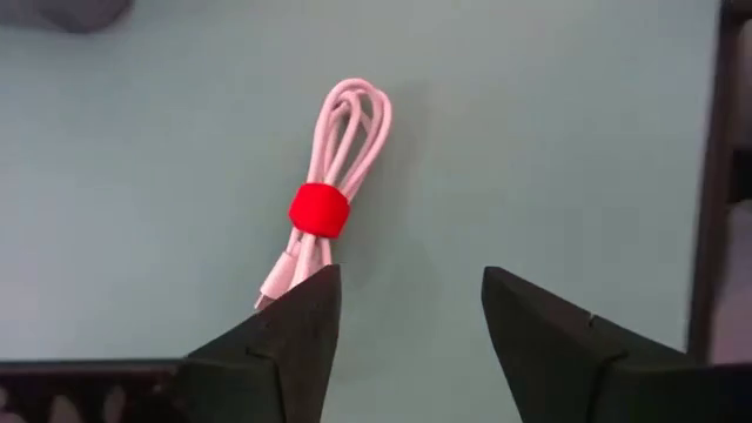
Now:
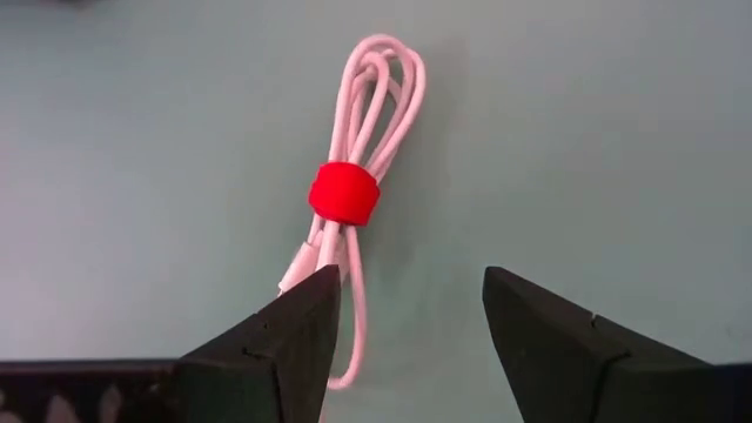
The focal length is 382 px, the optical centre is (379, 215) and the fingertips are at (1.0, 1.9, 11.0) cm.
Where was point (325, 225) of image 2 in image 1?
[302, 237]
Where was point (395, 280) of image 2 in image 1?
[367, 285]
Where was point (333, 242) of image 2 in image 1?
[310, 252]
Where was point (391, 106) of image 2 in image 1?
[363, 136]
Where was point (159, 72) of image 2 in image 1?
[152, 97]
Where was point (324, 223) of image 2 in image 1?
[302, 236]
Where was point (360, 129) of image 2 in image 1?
[335, 155]
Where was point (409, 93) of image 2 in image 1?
[378, 125]
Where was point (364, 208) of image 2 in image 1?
[337, 223]
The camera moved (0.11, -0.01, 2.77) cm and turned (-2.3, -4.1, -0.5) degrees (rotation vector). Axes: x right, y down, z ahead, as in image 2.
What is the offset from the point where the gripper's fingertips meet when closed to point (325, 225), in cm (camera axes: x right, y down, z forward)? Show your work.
In image 1: (302, 237)
Lens distortion: small
With the camera's turn undone = (302, 237) rotated by (2.3, 4.1, 0.5) degrees = (330, 221)
Shift in x = 330 − 325 = 5 px, too small to triangulate
Depth ≈ 13.9 cm
Right of the camera = (x − centre x) × depth ÷ focal length = (325 − 379) × 13.9 ÷ 382 = -2.0 cm
Down from the camera = (y − centre y) × depth ÷ focal length = (225 − 215) × 13.9 ÷ 382 = 0.4 cm
Offset = (right, down, depth) − fingertips = (-2.0, 0.4, 13.9) − (1.0, 1.9, 11.0) = (-3.0, -1.5, 2.9) cm
Between the fingers? no
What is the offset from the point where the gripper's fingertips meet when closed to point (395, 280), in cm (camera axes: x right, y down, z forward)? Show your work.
In image 1: (367, 285)
Lens distortion: small, but there's too little parallax to triangulate reliably
Depth ≈ 17.5 cm
Right of the camera = (x − centre x) × depth ÷ focal length = (395 − 379) × 17.5 ÷ 382 = 0.7 cm
Down from the camera = (y − centre y) × depth ÷ focal length = (280 − 215) × 17.5 ÷ 382 = 3.0 cm
Offset = (right, down, depth) − fingertips = (0.7, 3.0, 17.5) − (1.0, 1.9, 11.0) = (-0.3, 1.1, 6.5) cm
Between the fingers? no
